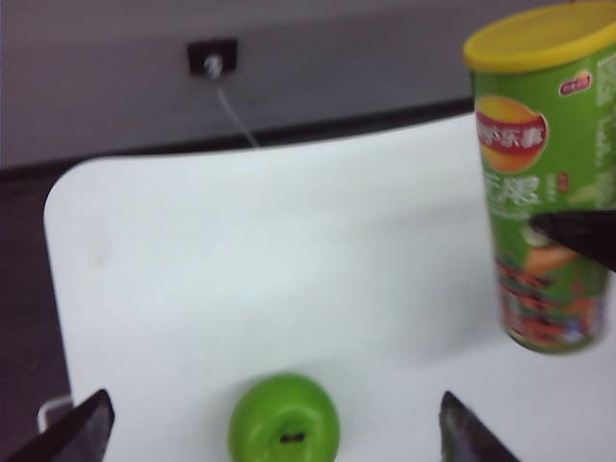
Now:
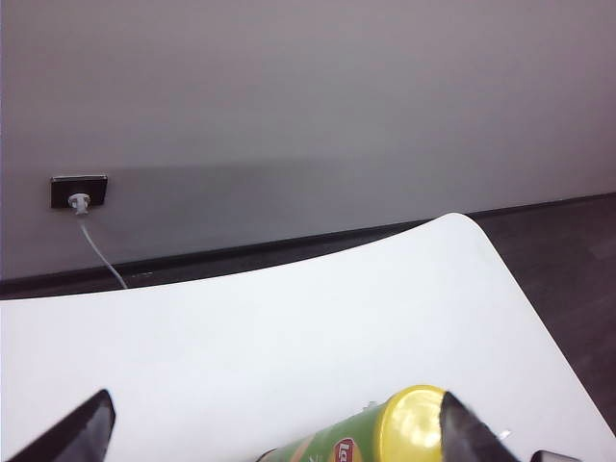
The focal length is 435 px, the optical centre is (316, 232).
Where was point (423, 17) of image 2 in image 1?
out of view
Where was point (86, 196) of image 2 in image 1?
[219, 60]
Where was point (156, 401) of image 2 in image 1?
[271, 254]
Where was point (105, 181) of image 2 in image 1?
[235, 43]
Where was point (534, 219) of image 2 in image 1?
out of view
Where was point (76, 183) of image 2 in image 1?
[209, 47]
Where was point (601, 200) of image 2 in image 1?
out of view
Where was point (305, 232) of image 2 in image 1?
[443, 99]
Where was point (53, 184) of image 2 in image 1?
[189, 49]
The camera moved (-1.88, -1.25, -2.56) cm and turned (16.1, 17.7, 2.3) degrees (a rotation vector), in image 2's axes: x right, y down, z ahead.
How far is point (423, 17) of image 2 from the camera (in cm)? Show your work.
In image 1: out of view, so can't triangulate
Depth ≈ 73.2 cm
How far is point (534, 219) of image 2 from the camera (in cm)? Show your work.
In image 1: out of view, so can't triangulate
Depth ≈ 201.3 cm
